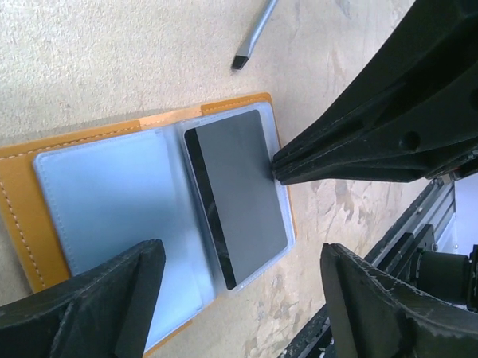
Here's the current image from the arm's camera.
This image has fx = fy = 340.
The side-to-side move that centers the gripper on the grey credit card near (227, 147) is 0.8 cm to the left.
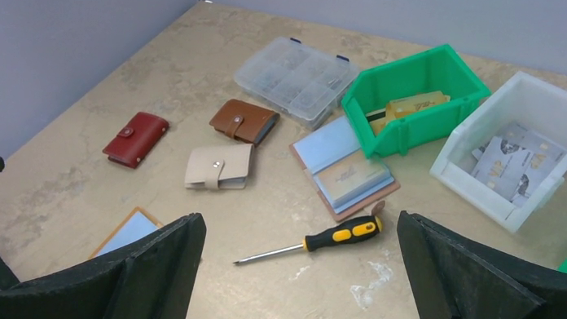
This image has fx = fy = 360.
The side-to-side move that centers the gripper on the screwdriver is 7.1 cm to the right.
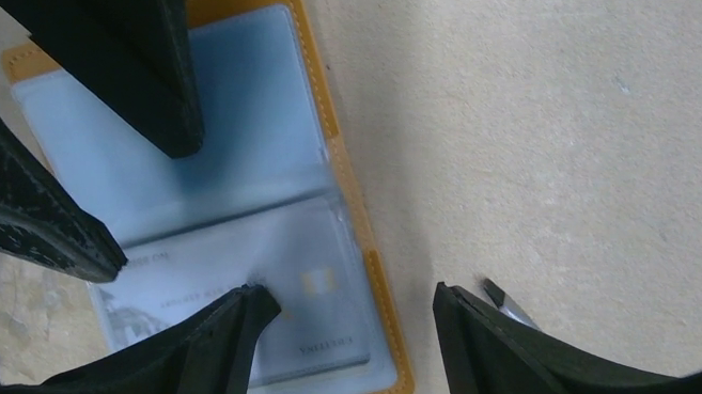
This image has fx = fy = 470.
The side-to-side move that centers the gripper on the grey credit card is 2.1 cm to the left.
